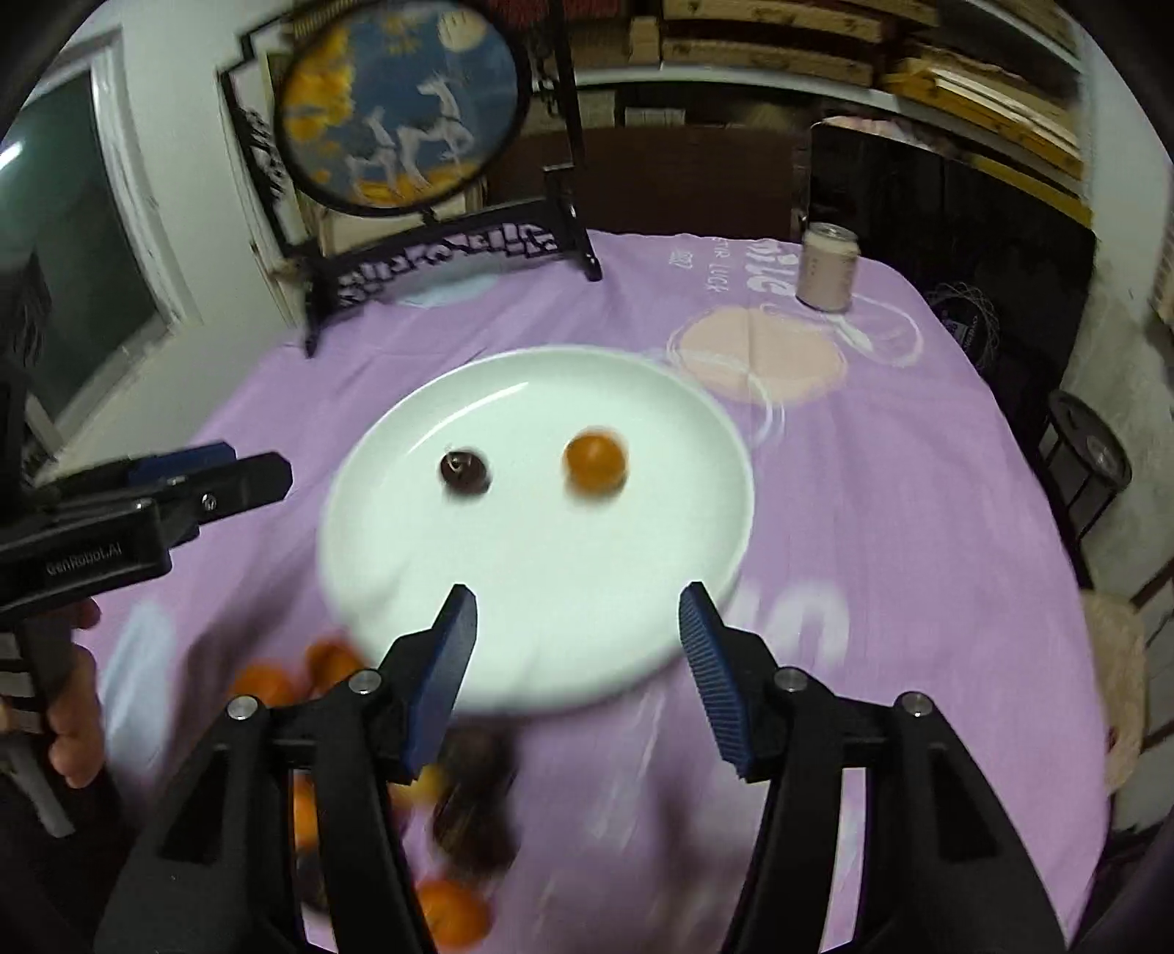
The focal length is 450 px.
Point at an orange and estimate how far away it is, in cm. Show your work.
Location: (596, 468)
Edge pixels: (595, 431), (595, 494)
Apparent span = 494 - 431 = 63 px
Physical span: about 3.6 cm
Distance = focal length * physical span / apparent span = 450 * 3.6 / 63 = 25.7 cm
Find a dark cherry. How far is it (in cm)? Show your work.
Location: (462, 472)
Edge pixels: (464, 449), (464, 494)
Apparent span = 494 - 449 = 45 px
Physical span: about 2.9 cm
Distance = focal length * physical span / apparent span = 450 * 2.9 / 45 = 29.0 cm
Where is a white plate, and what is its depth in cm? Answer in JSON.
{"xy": [577, 584], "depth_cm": 23.6}
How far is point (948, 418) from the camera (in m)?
0.280
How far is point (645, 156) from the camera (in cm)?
91.8
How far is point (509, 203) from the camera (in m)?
0.489
